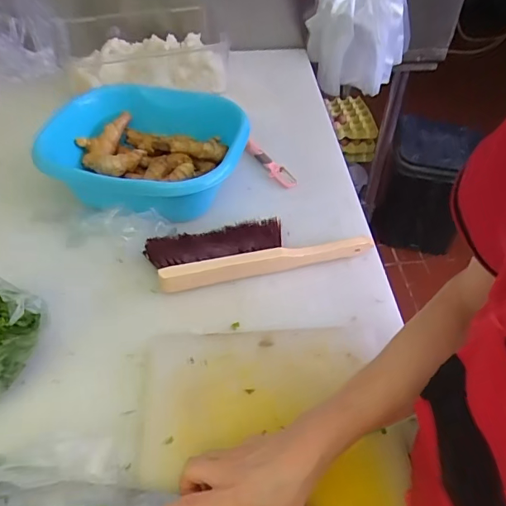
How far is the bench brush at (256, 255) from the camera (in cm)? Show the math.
Opposite edges: (157, 273), (366, 237)
True size across the view ≈ 32.4 cm
Apparent size = √((366 − 157)² + (273 − 237)²) = 212 px
Focal length ≈ 470 px
Depth = focal length × true size ÷ apparent size = 470 × 32.4 ÷ 212 = 71.8 cm
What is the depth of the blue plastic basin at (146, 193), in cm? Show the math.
Opposite edges: (40, 130), (236, 167)
True size across the view ≈ 34.2 cm
Apparent size = √((236 − 40)² + (167 − 130)²) = 199 px
Depth = focal length × true size ÷ apparent size = 470 × 34.2 ÷ 199 = 80.8 cm
